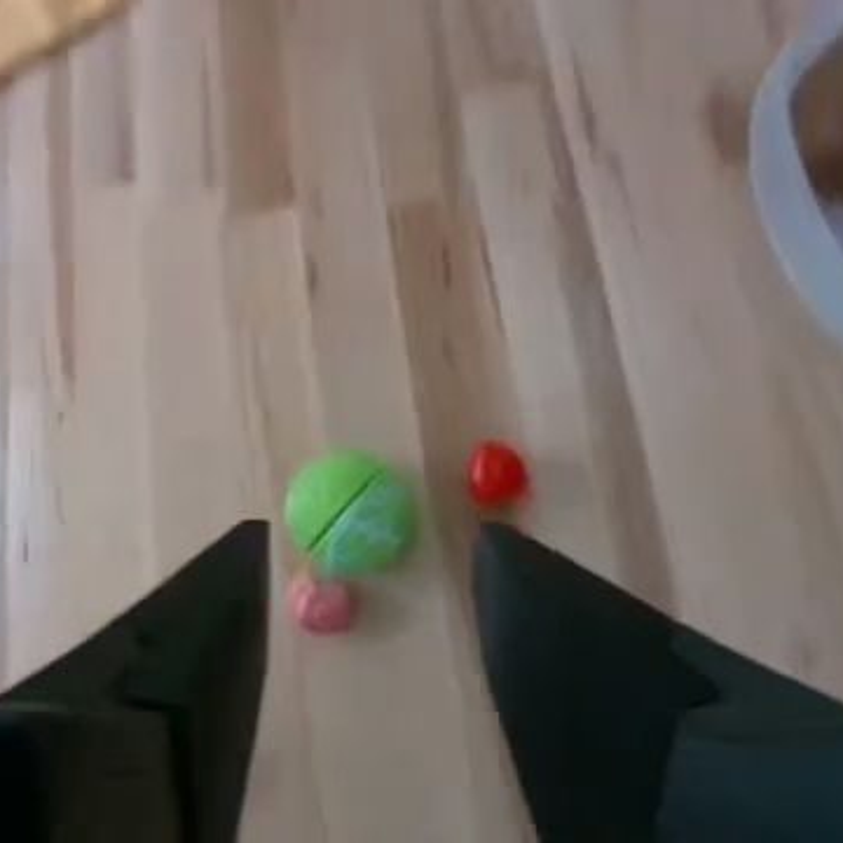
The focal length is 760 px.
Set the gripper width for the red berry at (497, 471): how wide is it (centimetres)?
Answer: 2 cm
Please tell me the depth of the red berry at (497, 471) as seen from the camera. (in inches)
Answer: 12 in
